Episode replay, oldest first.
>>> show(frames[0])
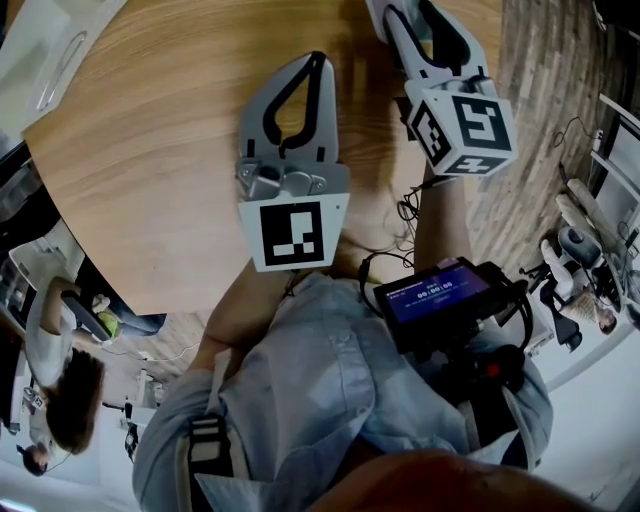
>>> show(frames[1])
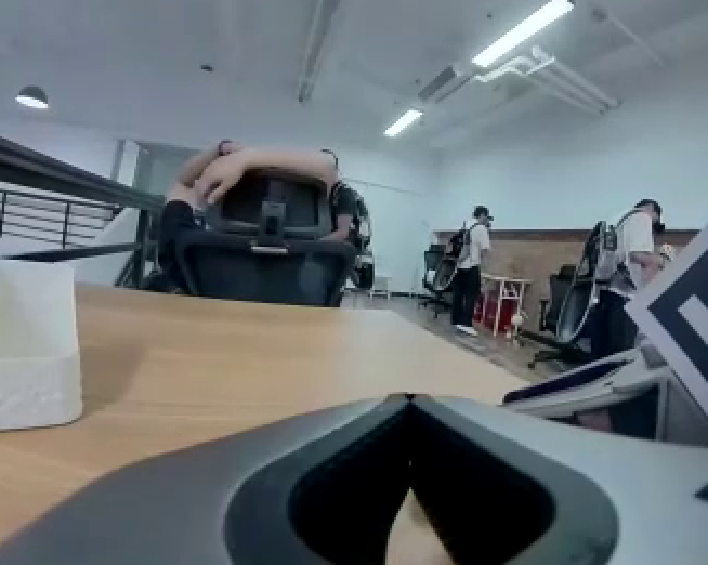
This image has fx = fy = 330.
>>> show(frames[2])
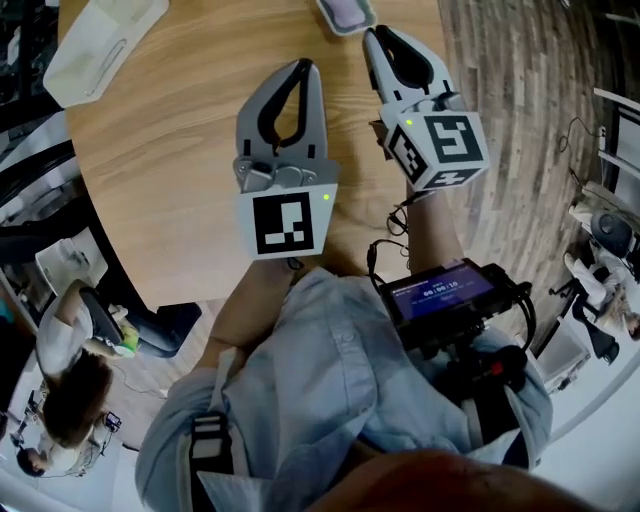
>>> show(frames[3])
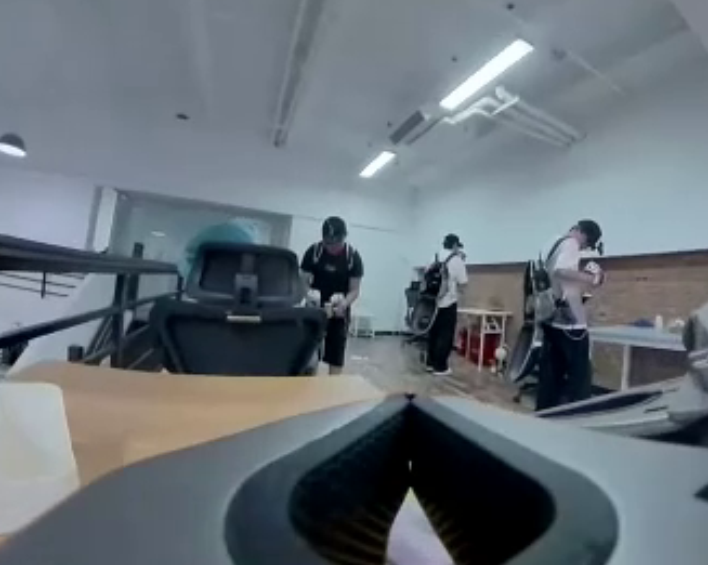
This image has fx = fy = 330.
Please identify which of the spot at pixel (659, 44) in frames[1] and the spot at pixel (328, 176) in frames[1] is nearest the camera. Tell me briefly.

Looks like the spot at pixel (328, 176) in frames[1].

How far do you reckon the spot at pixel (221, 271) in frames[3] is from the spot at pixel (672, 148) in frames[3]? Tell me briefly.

Somewhere around 347 cm.

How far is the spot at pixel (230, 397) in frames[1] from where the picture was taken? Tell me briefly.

Looks like 31 cm.

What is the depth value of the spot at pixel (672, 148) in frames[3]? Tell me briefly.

Looks like 191 cm.

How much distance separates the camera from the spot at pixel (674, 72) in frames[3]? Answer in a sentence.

It's roughly 172 cm from the lens.

